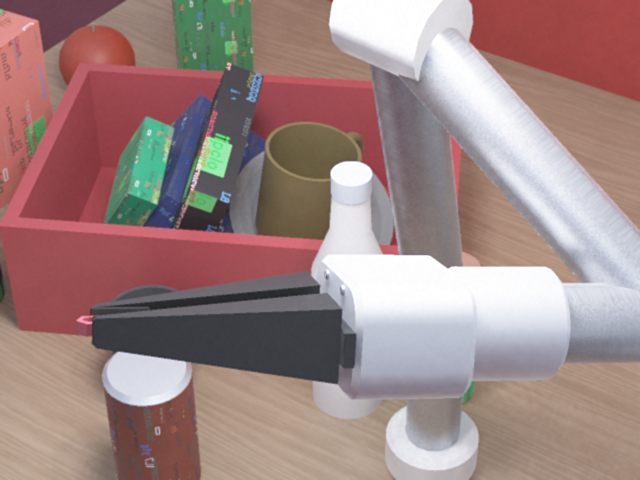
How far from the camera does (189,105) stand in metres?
1.304

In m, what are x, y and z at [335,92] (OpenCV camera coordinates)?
(0.015, -0.143, 1.274)

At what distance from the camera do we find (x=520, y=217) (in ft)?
4.279

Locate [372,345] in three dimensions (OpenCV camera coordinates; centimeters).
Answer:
(2.5, 5.1, 63.3)

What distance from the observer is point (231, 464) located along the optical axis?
1058 mm

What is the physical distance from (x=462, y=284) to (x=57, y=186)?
2.132 feet

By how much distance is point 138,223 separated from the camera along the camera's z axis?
1.176m

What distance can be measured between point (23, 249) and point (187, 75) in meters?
0.267

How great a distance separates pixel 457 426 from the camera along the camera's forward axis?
3.337ft

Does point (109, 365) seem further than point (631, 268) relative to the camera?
Yes

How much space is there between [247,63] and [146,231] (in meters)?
0.299

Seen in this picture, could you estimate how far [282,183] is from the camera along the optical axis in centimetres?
112.5

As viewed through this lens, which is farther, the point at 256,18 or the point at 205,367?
the point at 256,18

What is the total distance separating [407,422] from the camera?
1.026 m

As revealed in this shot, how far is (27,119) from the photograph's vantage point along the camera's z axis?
1.309 m

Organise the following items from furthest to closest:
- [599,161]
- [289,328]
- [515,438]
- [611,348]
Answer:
[599,161], [515,438], [611,348], [289,328]

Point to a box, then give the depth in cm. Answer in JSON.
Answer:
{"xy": [140, 175], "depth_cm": 115.8}

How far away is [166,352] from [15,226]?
504 millimetres
